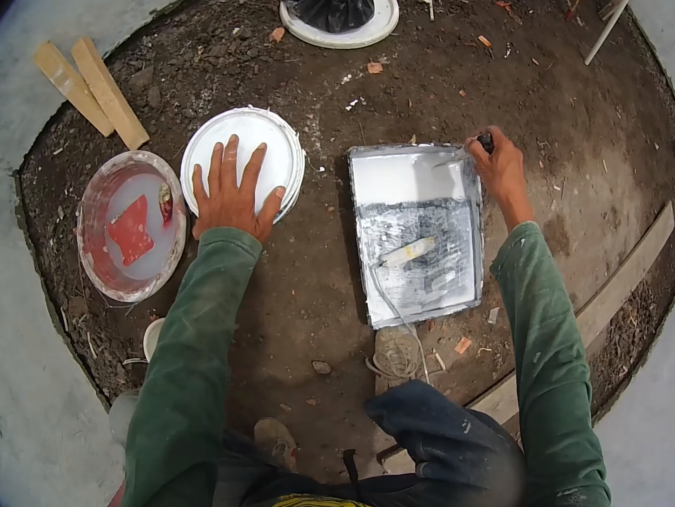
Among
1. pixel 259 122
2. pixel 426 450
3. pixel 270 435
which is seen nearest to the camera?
pixel 426 450

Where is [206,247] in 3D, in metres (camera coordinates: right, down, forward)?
(-0.166, -0.009, 0.337)

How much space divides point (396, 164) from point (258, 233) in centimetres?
34.6

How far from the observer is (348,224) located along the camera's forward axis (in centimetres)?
59.1

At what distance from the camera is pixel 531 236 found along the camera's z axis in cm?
30.8

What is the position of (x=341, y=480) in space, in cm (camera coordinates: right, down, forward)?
(-0.8, 65.7, 64.5)

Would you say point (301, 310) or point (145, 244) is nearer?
point (145, 244)

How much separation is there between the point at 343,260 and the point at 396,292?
0.127 metres

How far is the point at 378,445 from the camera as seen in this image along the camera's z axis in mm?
645

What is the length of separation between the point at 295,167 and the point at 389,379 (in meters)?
0.438

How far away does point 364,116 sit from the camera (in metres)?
0.579

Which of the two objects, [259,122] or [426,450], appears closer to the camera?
[426,450]

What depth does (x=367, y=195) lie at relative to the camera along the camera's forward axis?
578 millimetres

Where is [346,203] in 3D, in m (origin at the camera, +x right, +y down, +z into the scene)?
(0.018, -0.103, 0.592)

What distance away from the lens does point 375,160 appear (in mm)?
567

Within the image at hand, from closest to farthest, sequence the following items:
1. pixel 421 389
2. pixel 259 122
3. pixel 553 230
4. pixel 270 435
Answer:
pixel 259 122, pixel 421 389, pixel 270 435, pixel 553 230

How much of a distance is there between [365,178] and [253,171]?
27.9 cm

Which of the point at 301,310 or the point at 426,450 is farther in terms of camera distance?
the point at 301,310

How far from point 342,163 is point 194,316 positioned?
1.407ft

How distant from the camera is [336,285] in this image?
0.594m

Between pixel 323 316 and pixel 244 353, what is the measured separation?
0.202 meters

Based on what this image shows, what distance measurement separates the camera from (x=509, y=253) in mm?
339

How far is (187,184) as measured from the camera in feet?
1.207
